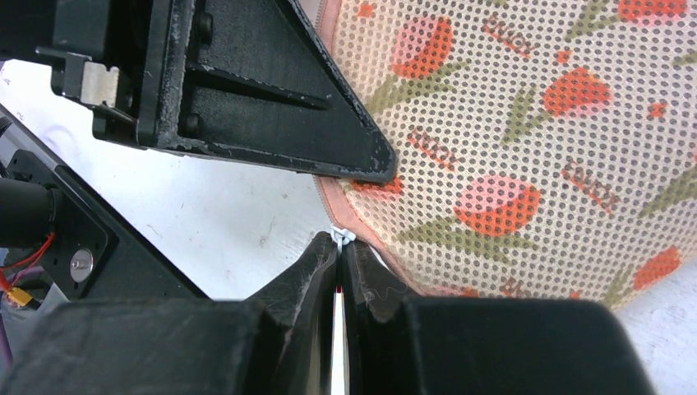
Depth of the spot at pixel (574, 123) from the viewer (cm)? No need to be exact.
About 14 cm

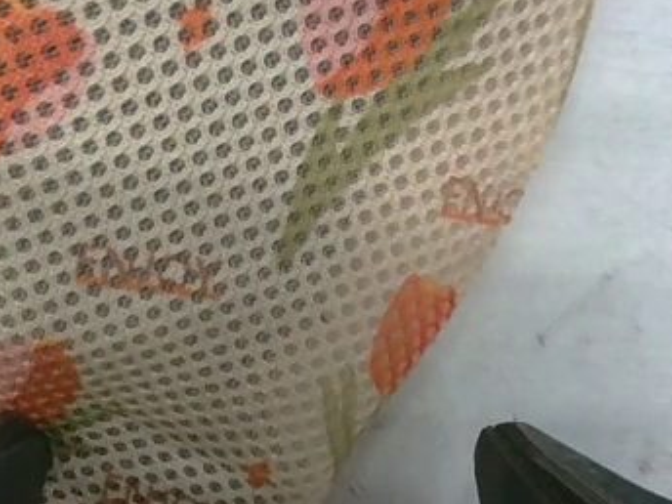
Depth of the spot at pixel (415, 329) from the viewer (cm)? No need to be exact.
About 15 cm

